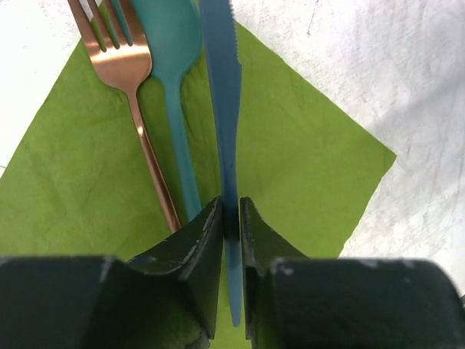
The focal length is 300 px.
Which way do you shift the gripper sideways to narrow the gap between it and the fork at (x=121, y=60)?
Left.

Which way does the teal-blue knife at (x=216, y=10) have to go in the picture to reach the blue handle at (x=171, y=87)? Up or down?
Down.

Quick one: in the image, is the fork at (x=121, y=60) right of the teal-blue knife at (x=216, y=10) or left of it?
Left.

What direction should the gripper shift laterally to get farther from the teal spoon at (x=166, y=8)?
Right.

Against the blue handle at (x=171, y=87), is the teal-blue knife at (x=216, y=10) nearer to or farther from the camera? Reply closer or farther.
Closer.

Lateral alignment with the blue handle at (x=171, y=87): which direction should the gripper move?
Left.

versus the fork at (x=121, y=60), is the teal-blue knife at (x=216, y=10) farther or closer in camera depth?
Closer.

